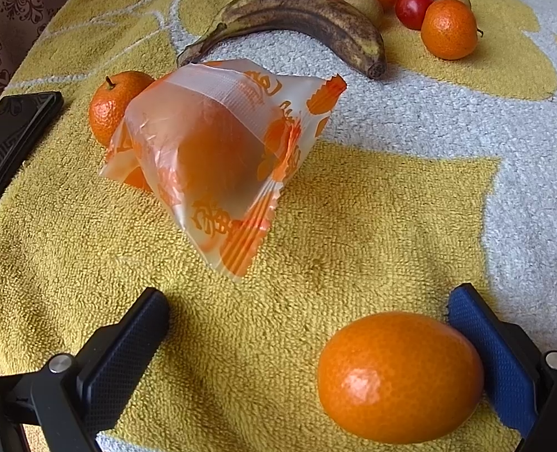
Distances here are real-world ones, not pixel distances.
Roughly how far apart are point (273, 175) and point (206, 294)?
47 mm

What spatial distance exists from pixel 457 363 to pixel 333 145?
105 millimetres

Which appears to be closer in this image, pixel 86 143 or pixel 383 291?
pixel 383 291

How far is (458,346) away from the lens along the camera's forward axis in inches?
2.94

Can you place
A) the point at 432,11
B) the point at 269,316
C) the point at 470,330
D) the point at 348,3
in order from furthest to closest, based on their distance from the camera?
the point at 348,3
the point at 432,11
the point at 269,316
the point at 470,330

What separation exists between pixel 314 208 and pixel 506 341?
0.084 metres

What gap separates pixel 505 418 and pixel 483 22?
26.6 centimetres

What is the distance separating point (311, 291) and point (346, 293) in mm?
12

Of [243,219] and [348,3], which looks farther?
[348,3]

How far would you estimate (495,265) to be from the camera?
0.370 ft

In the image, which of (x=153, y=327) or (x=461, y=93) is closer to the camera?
(x=153, y=327)

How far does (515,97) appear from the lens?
0.156 m

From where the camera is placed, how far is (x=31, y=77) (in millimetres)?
198

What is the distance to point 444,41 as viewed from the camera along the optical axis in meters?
0.157

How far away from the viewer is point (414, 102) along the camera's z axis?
15.7 cm

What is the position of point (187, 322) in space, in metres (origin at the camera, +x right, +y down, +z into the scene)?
(-0.031, 0.033, 0.111)

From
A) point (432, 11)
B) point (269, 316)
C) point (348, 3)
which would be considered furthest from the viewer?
point (348, 3)

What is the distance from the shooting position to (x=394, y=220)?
12.6 centimetres

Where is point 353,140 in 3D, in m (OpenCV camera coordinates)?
(0.033, -0.038, 0.147)

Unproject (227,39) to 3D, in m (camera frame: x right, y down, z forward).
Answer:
(-0.035, -0.119, 0.195)

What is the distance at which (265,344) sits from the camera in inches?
4.17

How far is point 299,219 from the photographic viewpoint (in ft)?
0.423

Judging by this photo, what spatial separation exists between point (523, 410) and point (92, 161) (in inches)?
7.66
